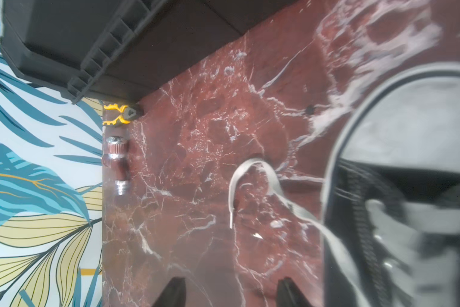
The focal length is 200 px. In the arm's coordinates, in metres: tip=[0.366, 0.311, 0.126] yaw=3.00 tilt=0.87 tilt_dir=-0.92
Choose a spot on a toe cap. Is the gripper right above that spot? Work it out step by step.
Toe cap: pixel (433, 124)
Spot straight below the gripper: (313, 243)
Gap right in the picture ≈ 0.077 m
Gap up in the picture ≈ 0.074 m
Picture right, in the arm's axes = (cos(yaw), sin(yaw)) = (cos(3.00), sin(3.00)) = (-0.990, 0.141)
Picture up, in the arm's axes = (-sin(yaw), cos(yaw)) = (-0.141, -0.990)
Move = gap right × picture right + gap up × picture up = 0.077 × (-0.990, 0.141) + 0.074 × (-0.141, -0.990) = (-0.087, -0.062) m
Target = tip + move = (0.366, 0.311) + (-0.087, -0.062) = (0.279, 0.249) m
Length of the move = √((-0.087)² + (-0.062)²) = 0.107 m
Lined up (within 0.02 m)? 0.107 ≥ 0.02, so no
